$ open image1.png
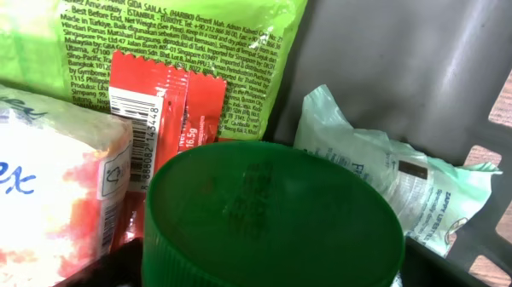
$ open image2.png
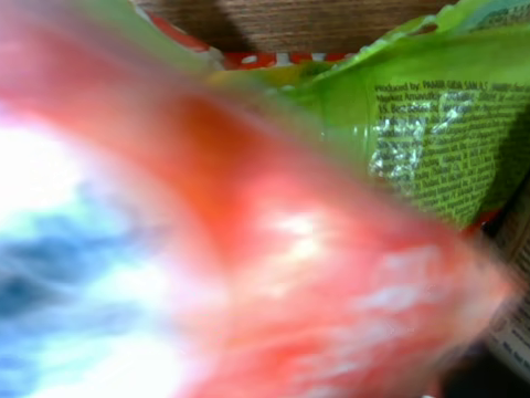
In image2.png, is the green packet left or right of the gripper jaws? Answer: right
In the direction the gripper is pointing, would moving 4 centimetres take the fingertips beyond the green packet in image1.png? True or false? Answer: true
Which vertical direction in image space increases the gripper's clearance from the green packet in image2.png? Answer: down
